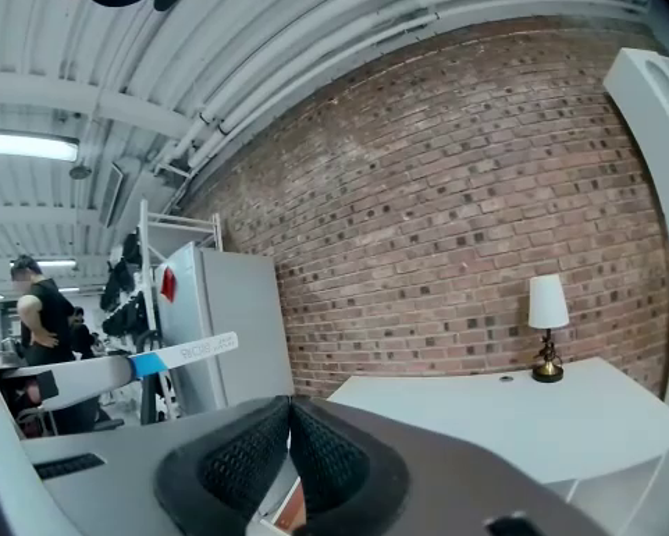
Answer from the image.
**Question:** From where this photo was taken, how far away is the surface at <276, 300> in inches? Round it.
**Answer:** 48

**Question:** Not the pixel distance, the real one: how far is the surface at <445, 359> from the surface at <420, 255> in inches? Round it.
**Answer:** 20

**Question:** What's the camera depth reading for the surface at <159, 259> in inches? Round it.
**Answer:** 41

**Question:** Depth estimate for the surface at <224, 366>, please. In inches, please. Round it.
**Answer:** 31

**Question:** What is the depth value of the surface at <445, 359> in inches? Round it.
**Answer:** 36

**Question:** Estimate how far from the lens the surface at <359, 336> is. In inches, please. Round it.
**Answer:** 43

